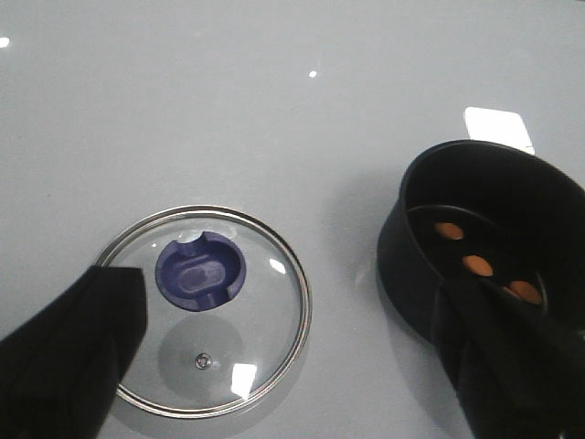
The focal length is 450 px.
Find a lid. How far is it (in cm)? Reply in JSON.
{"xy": [228, 293], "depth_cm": 29.9}
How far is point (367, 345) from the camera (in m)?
0.353
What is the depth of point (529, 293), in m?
0.386
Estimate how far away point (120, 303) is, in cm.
9.1
